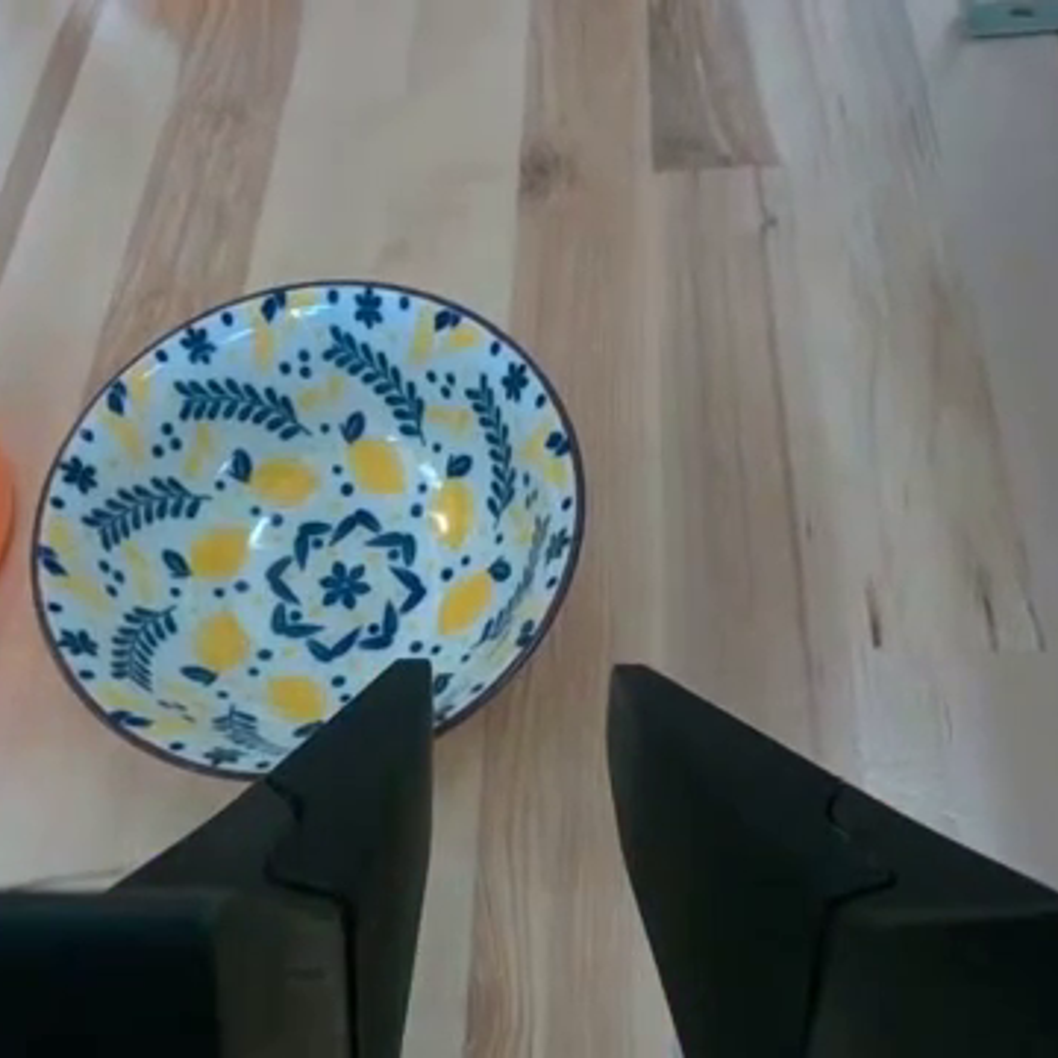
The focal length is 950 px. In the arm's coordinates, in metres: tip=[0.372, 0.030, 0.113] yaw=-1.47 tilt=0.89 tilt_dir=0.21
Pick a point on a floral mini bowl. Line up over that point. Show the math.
Floral mini bowl: at (312, 527)
Going straight down, the gripper lands at: (554, 886)
Error right in the picture ≈ -0.057 m
Error up in the picture ≈ 0.090 m
Picture right, in the arm's axes = (cos(yaw), sin(yaw)) = (cos(-1.47), sin(-1.47)) = (0.101, -0.995)
Picture up, in the arm's axes = (-sin(yaw), cos(yaw)) = (0.995, 0.101)
Move = error right × picture right + error up × picture up = -0.057 × (0.101, -0.995) + 0.090 × (0.995, 0.101) = (0.084, 0.066) m
Target = tip + move = (0.372, 0.030) + (0.084, 0.066) = (0.456, 0.096) m
Length of the move = √(0.084² + 0.066²) = 0.107 m
Lined up before moving (within 0.02 m)? 0.107 ≥ 0.02, so no
